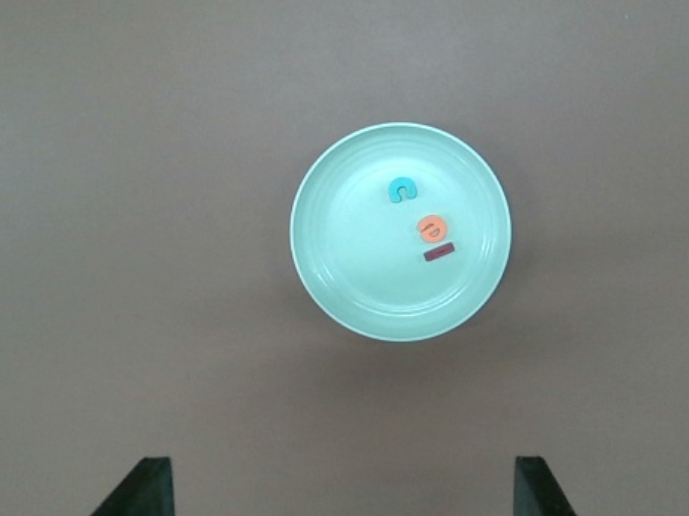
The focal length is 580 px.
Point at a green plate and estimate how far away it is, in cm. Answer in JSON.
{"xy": [398, 282], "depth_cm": 54.2}
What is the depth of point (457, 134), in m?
0.525
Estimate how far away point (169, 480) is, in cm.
14.9
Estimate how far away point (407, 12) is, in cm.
50.8
